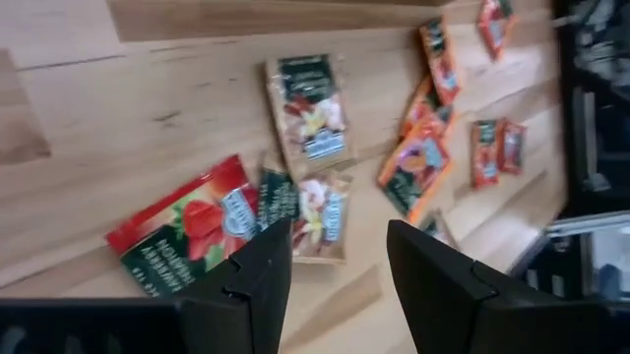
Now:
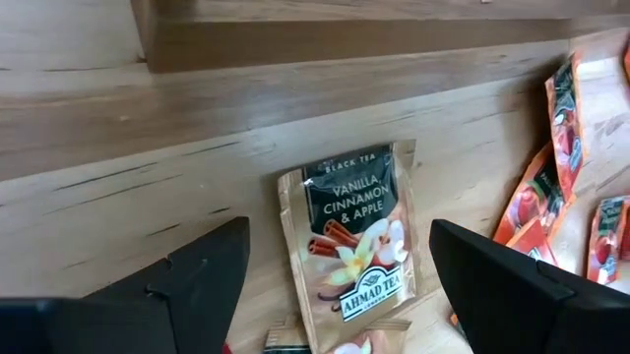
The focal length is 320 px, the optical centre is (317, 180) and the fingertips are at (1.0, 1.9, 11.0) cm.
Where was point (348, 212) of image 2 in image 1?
[306, 91]
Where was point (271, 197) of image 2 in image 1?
[261, 75]
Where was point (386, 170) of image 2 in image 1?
[327, 69]
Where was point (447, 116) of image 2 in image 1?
[363, 45]
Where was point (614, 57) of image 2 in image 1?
[472, 24]
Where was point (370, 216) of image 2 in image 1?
[319, 95]
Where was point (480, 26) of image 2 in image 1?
out of view
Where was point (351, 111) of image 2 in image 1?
[304, 33]
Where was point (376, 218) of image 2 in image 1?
[323, 98]
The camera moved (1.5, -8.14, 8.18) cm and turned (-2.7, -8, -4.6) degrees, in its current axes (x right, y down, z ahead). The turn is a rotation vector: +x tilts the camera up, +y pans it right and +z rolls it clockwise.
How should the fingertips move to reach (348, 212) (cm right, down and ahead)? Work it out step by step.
Match in image 1: (306, 91)
Lens distortion: small
Without the rotation = (306, 91) rotated by (2.7, 8, 4.6) degrees = (359, 75)
Shift in y = 75 - 212 = -137 px
Pixels from centre = 75 - 180 = -105 px
Depth = (focal length × move down - pixels from centre × move ahead) / shift = (320 × (-8.14) - (-105) × 8.18) / (-137) = (-2604.8 - (-858.9)) / (-137) = -1745.9 / (-137) = 12.7 cm
Right of the camera = (x - centre x) × depth / focal length = (348 - 317) × 12.7 / 320 = 1.2 cm
Down from the camera = (y - centre y) × depth / focal length = (212 - 180) × 12.7 / 320 = 1.3 cm
Offset = (right, down, depth) - fingertips = (1.2, 1.3, 12.7) - (1.0, 1.9, 11.0) = (0.2, -0.6, 1.7) cm
Between the fingers? no
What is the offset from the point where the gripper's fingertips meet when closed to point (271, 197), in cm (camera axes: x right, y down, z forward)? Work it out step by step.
Match in image 1: (261, 75)
Lens distortion: small
Without the rotation = (261, 75) rotated by (2.7, 8, 4.6) degrees = (315, 57)
Shift in y = 57 - 197 = -140 px
Pixels from centre = 57 - 180 = -123 px
Depth = (focal length × move down - pixels from centre × move ahead) / shift = (320 × (-8.14) - (-123) × 8.18) / (-140) = (-2604.8 - (-1006.14)) / (-140) = -1598.66 / (-140) = 11.4 cm
Right of the camera = (x - centre x) × depth / focal length = (271 - 317) × 11.4 / 320 = -1.6 cm
Down from the camera = (y - centre y) × depth / focal length = (197 - 180) × 11.4 / 320 = 0.6 cm
Offset = (right, down, depth) - fingertips = (-1.6, 0.6, 11.4) - (1.0, 1.9, 11.0) = (-2.6, -1.3, 0.4) cm
Between the fingers? maybe
